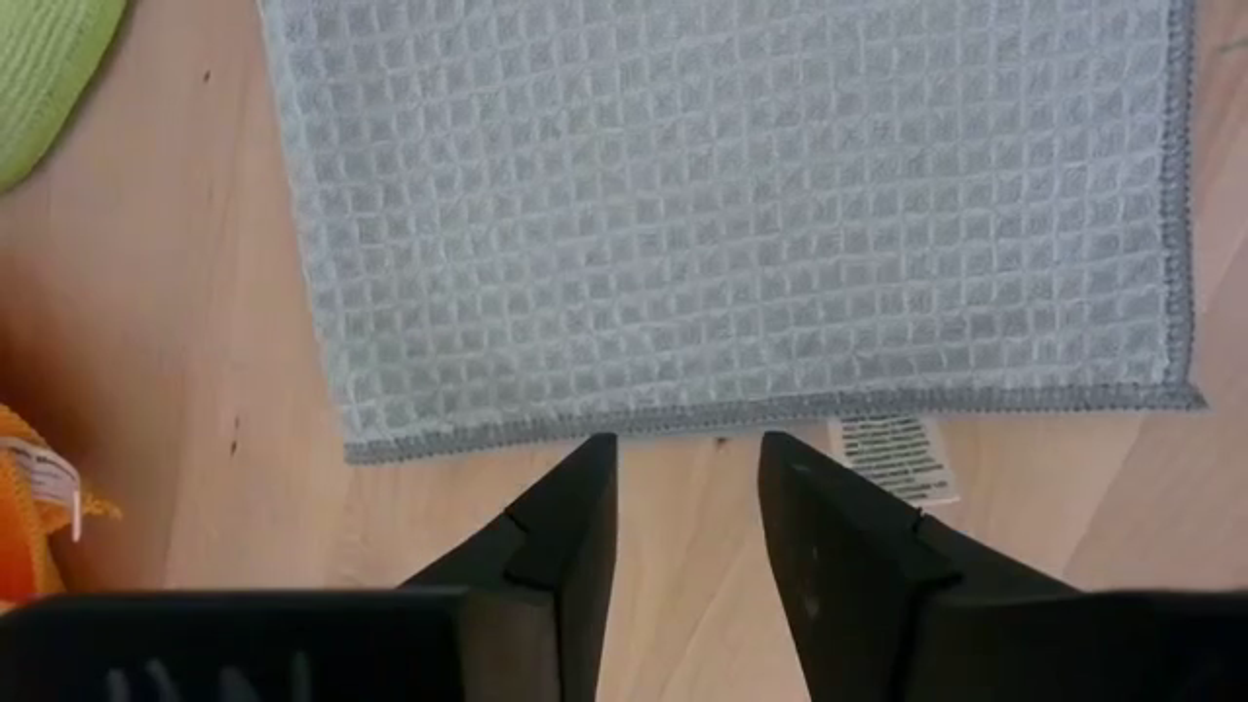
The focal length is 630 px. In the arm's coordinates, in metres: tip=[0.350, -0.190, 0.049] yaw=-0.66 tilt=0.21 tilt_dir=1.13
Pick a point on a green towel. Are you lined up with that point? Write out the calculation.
Green towel: pixel (75, 32)
Spot straight below the gripper: (679, 403)
Offset right in the image ≈ -0.144 m
Offset up in the image ≈ 0.089 m
Image right, in the arm's axes = (cos(yaw), sin(yaw)) = (cos(-0.66), sin(-0.66)) = (0.790, -0.613)
Image up, in the arm's axes = (-sin(yaw), cos(yaw)) = (0.613, 0.790)
Move = offset right * image right + offset up * image up = -0.144 * (0.790, -0.613) + 0.089 * (0.613, 0.790) = (-0.059, 0.159) m
New position = tip + move = (0.350, -0.190) + (-0.059, 0.159) = (0.291, -0.031) m
Distance to move = sqrt((-0.059)^2 + 0.159^2) = 0.170 m
Lined up (within 0.02 m)? 0.170 >= 0.02, so no
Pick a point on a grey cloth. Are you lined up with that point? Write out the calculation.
Grey cloth: pixel (683, 215)
Spot straight below the gripper: (679, 403)
Offset right in the image ≈ 0.001 m
Offset up in the image ≈ 0.046 m
Image right, in the arm's axes = (cos(yaw), sin(yaw)) = (cos(-0.66), sin(-0.66)) = (0.790, -0.613)
Image up, in the arm's axes = (-sin(yaw), cos(yaw)) = (0.613, 0.790)
Move = offset right * image right + offset up * image up = 0.001 * (0.790, -0.613) + 0.046 * (0.613, 0.790) = (0.029, 0.036) m
New position = tip + move = (0.350, -0.190) + (0.029, 0.036) = (0.379, -0.154) m
Distance to move = sqrt(0.029^2 + 0.036^2) = 0.046 m
Lined up (within 0.02 m)? 0.046 >= 0.02, so no
